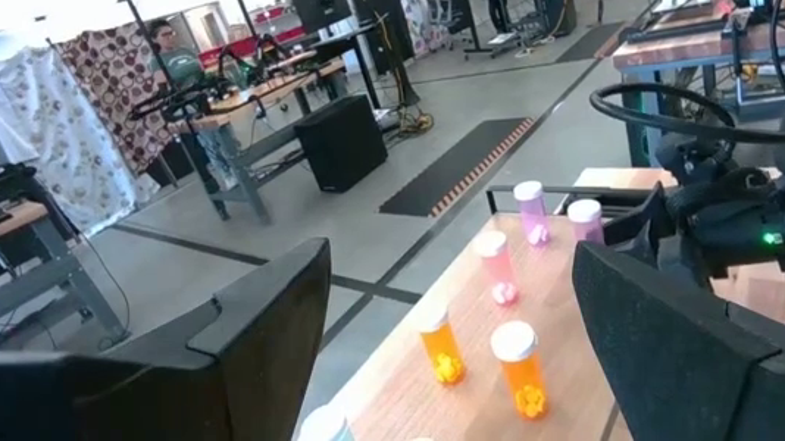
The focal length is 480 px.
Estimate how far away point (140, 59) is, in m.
4.361
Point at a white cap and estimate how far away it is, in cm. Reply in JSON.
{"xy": [512, 337], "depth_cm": 29.0}
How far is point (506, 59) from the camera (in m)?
5.686
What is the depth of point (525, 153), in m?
3.211
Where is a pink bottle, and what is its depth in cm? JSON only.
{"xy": [528, 190], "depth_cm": 46.0}
